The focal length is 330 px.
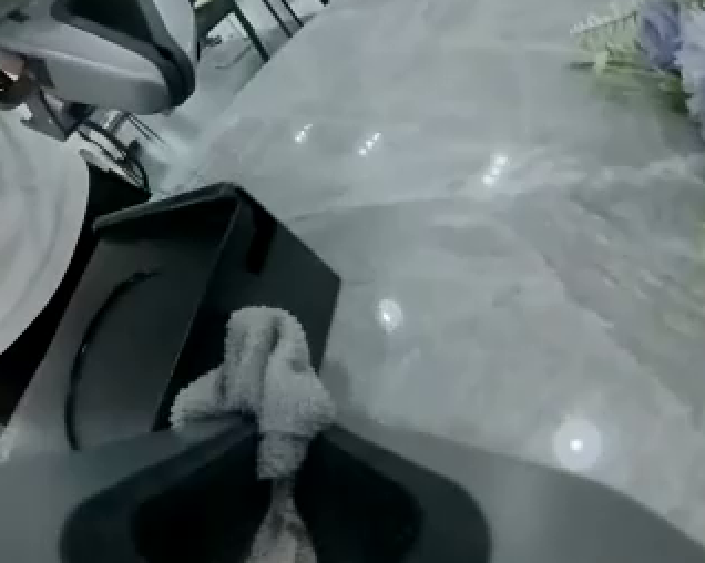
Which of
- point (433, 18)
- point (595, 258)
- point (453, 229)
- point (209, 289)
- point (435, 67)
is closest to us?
point (209, 289)

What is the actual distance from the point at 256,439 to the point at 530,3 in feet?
1.090

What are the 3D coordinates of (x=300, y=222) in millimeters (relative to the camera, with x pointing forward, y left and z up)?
(206, 32, 37)

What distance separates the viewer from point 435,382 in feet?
0.437

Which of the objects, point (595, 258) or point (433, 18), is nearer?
point (595, 258)

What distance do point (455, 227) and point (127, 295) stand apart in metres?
0.156

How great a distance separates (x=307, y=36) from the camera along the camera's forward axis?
0.367 metres

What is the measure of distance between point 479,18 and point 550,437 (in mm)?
288

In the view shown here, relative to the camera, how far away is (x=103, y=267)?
0.157 meters

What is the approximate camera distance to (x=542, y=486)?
0.376 ft

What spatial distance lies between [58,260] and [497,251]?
0.418 m

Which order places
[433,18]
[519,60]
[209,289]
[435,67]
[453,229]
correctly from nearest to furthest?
[209,289] < [453,229] < [519,60] < [435,67] < [433,18]

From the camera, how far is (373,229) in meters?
0.180

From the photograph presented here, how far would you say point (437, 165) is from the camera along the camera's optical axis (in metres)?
0.179

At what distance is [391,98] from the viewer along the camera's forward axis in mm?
224

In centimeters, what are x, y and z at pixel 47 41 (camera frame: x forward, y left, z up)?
(8.2, 12.3, 10.0)

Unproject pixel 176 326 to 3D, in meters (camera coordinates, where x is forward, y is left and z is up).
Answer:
(0.104, 0.059, -0.017)

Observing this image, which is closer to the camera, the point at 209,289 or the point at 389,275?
the point at 209,289

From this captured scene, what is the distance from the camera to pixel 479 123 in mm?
179

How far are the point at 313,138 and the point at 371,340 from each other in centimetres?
16.8

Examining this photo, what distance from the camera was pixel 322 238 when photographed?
192 millimetres

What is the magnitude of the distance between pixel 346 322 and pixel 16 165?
1.305 ft

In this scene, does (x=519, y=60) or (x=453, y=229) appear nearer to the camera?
(x=453, y=229)
